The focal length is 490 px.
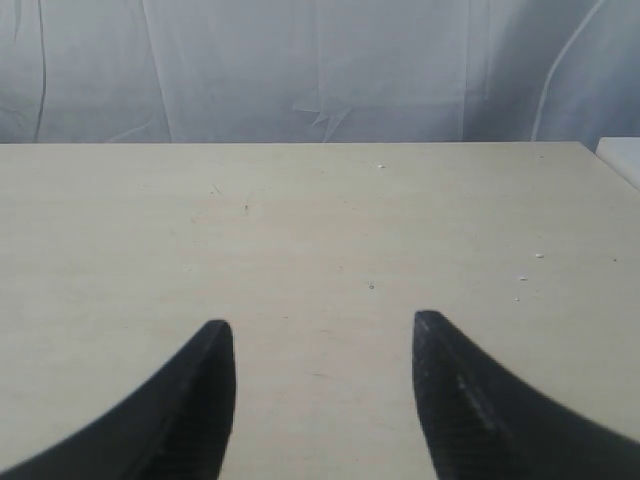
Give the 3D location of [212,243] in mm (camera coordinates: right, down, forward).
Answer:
(-103, 23, 477)

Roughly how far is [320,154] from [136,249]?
0.28 meters

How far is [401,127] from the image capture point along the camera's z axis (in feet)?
2.58

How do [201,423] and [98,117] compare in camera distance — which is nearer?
[201,423]

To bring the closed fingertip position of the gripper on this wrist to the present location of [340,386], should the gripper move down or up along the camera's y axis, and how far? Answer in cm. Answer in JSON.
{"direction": "down", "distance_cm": 7.8}

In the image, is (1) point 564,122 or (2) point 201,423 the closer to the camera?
(2) point 201,423

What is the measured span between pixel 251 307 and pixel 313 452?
0.447ft

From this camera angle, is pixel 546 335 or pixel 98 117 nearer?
pixel 546 335

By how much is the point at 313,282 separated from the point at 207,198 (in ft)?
0.63

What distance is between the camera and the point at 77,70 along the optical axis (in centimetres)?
76.1

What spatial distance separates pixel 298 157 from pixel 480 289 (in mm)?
316

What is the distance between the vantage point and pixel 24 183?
58.5 cm

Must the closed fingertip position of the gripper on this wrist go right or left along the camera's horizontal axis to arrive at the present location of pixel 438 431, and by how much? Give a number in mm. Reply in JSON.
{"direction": "right", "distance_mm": 23}

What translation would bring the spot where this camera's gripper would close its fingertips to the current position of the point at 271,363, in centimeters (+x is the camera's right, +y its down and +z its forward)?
(-3.5, 6.8, 22.9)

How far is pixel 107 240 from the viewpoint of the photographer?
0.48 m

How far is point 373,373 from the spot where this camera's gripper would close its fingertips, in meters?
0.23

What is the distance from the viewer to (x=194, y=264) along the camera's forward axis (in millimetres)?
449

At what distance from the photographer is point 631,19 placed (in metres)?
0.70

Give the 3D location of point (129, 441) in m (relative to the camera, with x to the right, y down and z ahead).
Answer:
(-0.027, 0.031, 0.070)

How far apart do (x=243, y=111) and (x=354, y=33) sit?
0.677ft

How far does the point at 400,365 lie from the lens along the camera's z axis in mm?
347

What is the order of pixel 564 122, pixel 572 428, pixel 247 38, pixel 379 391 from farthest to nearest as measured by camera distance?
pixel 564 122 → pixel 247 38 → pixel 379 391 → pixel 572 428

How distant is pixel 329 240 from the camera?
48.2cm

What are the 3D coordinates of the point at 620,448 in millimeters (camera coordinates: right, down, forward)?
(39, 29, 63)

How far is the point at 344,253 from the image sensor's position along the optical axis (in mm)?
462

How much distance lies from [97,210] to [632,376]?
0.50 meters

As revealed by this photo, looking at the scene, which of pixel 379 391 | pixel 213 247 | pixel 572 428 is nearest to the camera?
pixel 572 428
